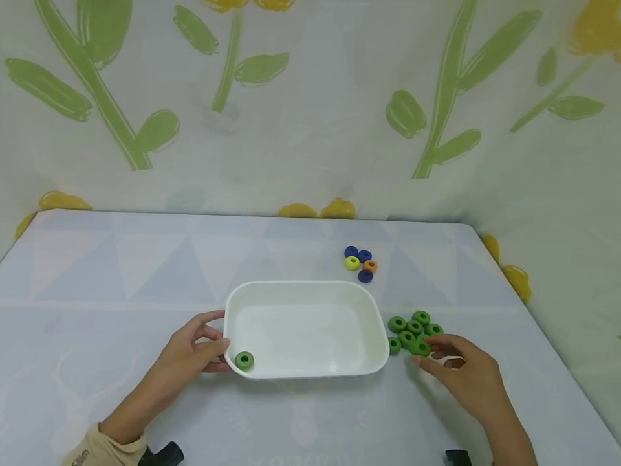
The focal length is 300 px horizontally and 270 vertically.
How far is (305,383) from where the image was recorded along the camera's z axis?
0.458m

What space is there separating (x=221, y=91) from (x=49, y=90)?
0.270 meters

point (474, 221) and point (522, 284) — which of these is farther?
point (474, 221)

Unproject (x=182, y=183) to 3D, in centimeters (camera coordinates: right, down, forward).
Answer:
(-26.5, -11.5, 60.7)

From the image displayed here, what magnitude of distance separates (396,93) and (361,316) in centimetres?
43.0

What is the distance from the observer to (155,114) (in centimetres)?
50.3

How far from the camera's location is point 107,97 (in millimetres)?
463

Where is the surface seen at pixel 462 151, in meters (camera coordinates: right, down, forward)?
(0.312, -0.187, 0.658)

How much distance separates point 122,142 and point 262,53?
29.9cm

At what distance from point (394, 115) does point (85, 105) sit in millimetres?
533

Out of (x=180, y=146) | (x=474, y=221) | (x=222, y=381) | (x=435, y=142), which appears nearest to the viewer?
(x=222, y=381)

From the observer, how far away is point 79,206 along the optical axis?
23.88 inches

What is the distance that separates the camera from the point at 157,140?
53.9cm

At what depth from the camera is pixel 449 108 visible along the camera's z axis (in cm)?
57.4

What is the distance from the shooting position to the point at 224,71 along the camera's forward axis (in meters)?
0.475

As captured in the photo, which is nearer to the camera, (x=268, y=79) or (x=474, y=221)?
(x=268, y=79)

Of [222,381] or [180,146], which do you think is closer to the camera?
[222,381]

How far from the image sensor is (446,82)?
539mm

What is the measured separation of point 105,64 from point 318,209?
487 millimetres

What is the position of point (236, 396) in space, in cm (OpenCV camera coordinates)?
(-10.6, 26.1, 42.8)

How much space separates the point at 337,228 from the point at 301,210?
9.8cm

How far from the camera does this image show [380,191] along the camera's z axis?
714 mm

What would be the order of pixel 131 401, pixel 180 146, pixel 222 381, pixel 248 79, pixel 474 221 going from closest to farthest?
pixel 131 401
pixel 222 381
pixel 248 79
pixel 180 146
pixel 474 221
